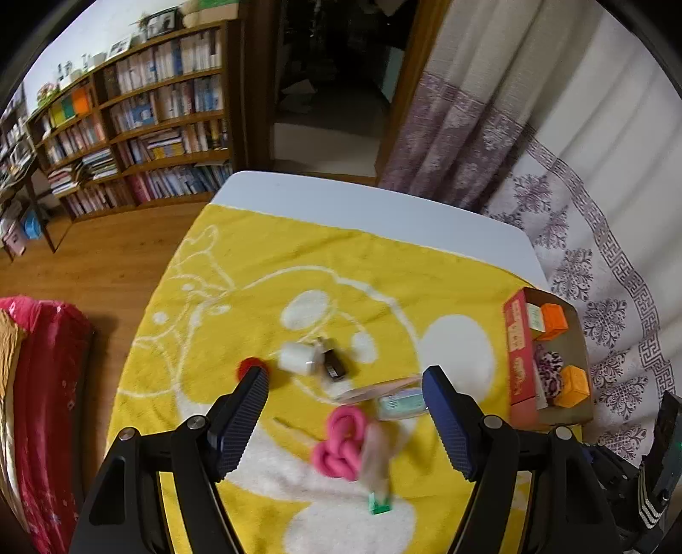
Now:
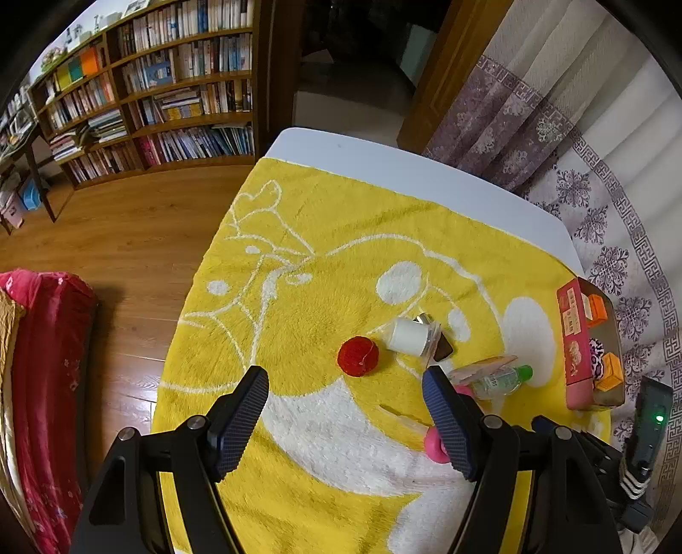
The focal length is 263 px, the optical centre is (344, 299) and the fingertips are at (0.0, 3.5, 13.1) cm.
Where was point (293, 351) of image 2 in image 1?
[208, 369]
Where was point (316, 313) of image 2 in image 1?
[228, 338]
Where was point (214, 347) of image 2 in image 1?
[154, 363]
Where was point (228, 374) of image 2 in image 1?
[161, 384]
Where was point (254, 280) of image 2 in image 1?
[186, 311]
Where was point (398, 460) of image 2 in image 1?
[290, 468]
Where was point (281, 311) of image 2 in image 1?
[202, 336]
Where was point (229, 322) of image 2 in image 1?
[166, 344]
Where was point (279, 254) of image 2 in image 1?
[205, 290]
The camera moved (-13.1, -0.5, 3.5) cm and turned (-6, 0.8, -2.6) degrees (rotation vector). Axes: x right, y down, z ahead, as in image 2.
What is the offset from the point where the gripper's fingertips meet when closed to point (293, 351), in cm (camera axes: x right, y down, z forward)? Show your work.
Same point in image 1: (208, 369)
Lens distortion: too large to triangulate
Estimated depth ≈ 26.8 cm
Right of the camera = (x - centre x) * depth / focal length = (293 - 344) * 26.8 / 263 = -5.2 cm
Down from the camera = (y - centre y) * depth / focal length = (351 - 299) * 26.8 / 263 = 5.3 cm
Offset = (right, down, depth) - fingertips = (-5.2, 5.3, 26.8) - (0.0, 3.5, 13.1) = (-5.2, 1.8, 13.7) cm
Would closing now pinch that exact spot? no
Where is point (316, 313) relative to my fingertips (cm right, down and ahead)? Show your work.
Same point in image 1: (228, 338)
Lens distortion: too large to triangulate
Estimated depth ≈ 29.3 cm
Right of the camera = (x - centre x) * depth / focal length = (316 - 344) * 29.3 / 263 = -3.1 cm
Down from the camera = (y - centre y) * depth / focal length = (313 - 299) * 29.3 / 263 = 1.6 cm
Offset = (right, down, depth) - fingertips = (-3.1, 1.6, 29.3) - (0.0, 3.5, 13.1) = (-3.1, -1.9, 16.2) cm
Would closing now pinch that exact spot? no
